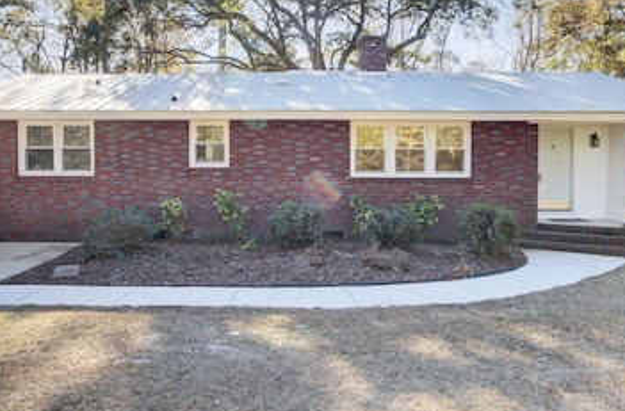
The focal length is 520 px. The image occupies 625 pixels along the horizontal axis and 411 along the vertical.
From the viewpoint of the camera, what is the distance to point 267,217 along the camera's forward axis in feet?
34.7

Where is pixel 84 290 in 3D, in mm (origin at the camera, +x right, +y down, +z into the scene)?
(-3078, 1140, 6933)

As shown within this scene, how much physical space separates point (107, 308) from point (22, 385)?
7.29 ft

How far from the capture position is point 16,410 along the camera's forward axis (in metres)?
3.55

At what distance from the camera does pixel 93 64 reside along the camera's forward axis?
21208 millimetres

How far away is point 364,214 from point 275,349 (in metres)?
5.00

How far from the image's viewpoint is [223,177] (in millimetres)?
10545

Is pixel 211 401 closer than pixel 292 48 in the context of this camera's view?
Yes

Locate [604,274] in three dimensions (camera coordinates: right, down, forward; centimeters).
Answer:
(449, 105, 820)

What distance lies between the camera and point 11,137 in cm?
1046

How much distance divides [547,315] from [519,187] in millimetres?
5324

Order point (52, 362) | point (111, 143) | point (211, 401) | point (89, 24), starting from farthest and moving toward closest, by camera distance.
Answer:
point (89, 24) > point (111, 143) > point (52, 362) > point (211, 401)

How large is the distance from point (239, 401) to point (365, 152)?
7673 mm

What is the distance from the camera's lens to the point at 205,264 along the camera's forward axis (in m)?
8.50

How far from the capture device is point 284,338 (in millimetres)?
5137

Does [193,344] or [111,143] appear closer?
[193,344]

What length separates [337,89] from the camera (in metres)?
11.8

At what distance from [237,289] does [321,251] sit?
2.27 metres

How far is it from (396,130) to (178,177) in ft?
15.0

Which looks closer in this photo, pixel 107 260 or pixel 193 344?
pixel 193 344

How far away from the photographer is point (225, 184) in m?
10.5

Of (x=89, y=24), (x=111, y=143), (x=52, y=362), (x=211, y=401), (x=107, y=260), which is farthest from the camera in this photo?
(x=89, y=24)

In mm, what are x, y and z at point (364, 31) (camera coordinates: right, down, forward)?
(2133, -7333, 21489)
